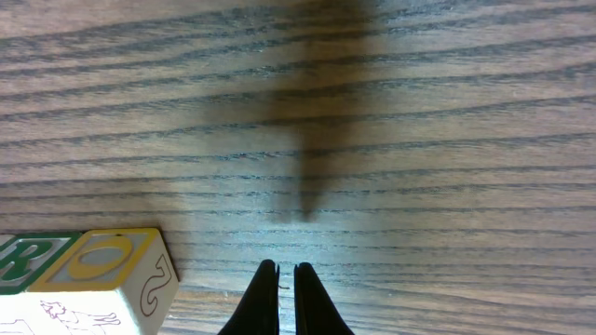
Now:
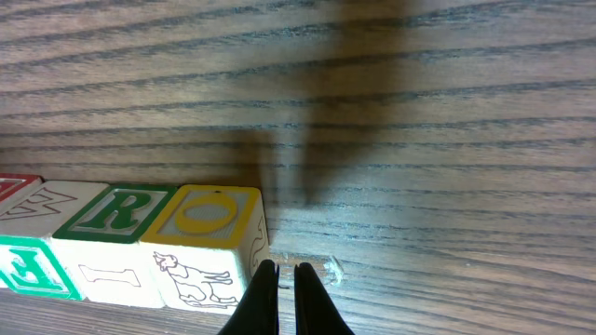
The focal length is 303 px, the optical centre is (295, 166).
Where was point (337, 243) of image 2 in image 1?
hidden
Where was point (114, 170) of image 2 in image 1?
[51, 219]
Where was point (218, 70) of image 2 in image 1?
[150, 130]
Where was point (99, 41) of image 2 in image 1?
[34, 103]
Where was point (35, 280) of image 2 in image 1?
out of view
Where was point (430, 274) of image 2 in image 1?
[359, 304]
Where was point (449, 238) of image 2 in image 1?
[370, 272]
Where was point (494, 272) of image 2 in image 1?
[412, 300]
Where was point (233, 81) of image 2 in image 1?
[164, 139]
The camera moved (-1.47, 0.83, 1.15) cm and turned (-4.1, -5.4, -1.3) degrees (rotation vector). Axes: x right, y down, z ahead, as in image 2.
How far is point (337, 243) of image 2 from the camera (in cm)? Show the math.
Same point in image 1: hidden, so can't triangulate
Depth ≈ 11.5 cm
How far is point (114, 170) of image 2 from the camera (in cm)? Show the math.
Same point in image 1: (51, 219)
Lens distortion: small
Without the rotation = (51, 219) rotated by (4.1, 5.4, 1.3) degrees = (96, 189)
Disparity in y = 189 − 170 = 19 px
Pixels from centre = 189 − 166 = 23 px
Depth = (focal length × move down − pixels from centre × move ahead) ÷ disparity = (303 × 0.83 − 23 × 1.15) ÷ 19 = (251.49 − 26.45) ÷ 19 = 225.04 ÷ 19 = 11.8 cm
